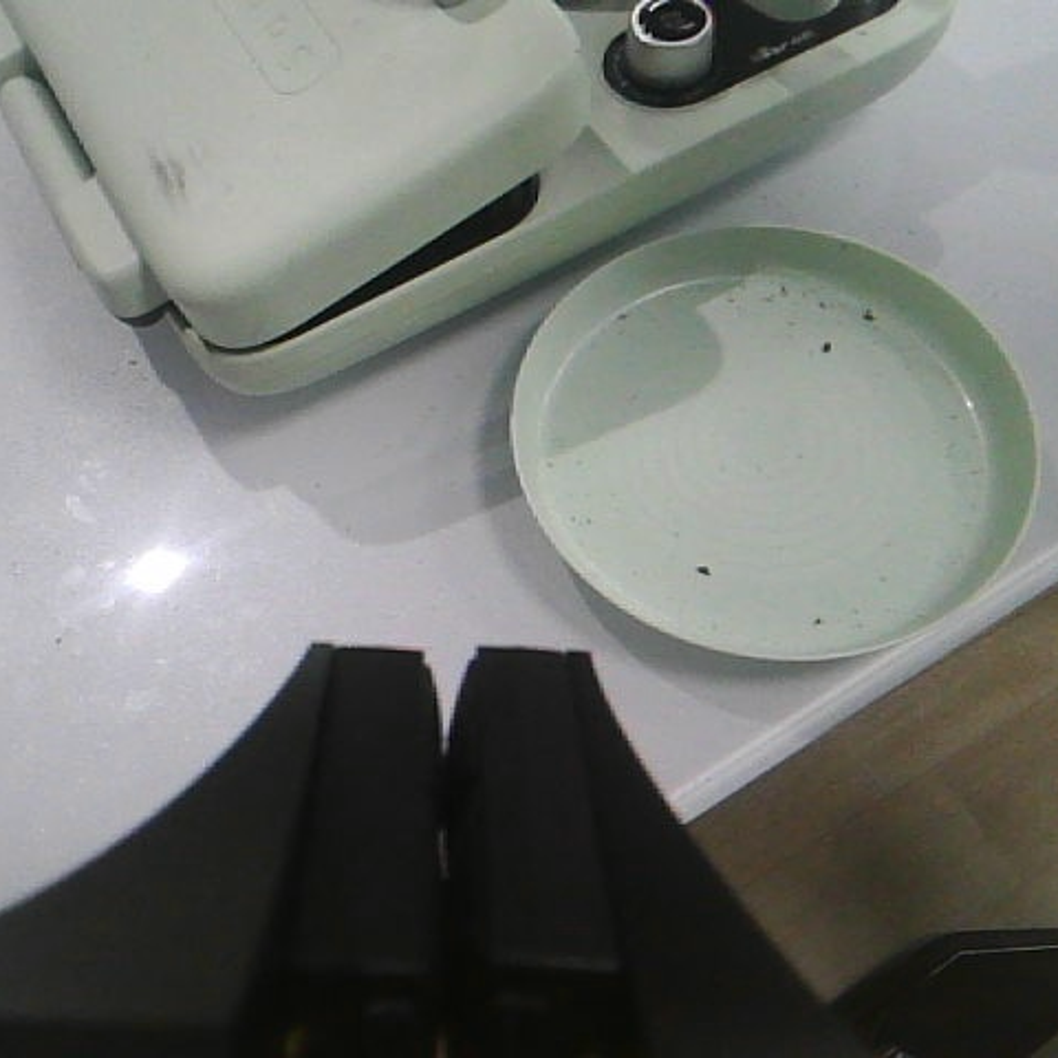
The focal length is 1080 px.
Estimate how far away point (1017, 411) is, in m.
0.387
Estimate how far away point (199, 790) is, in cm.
8.4
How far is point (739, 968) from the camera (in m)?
0.071
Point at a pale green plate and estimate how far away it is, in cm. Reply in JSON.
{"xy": [774, 439], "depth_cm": 40.7}
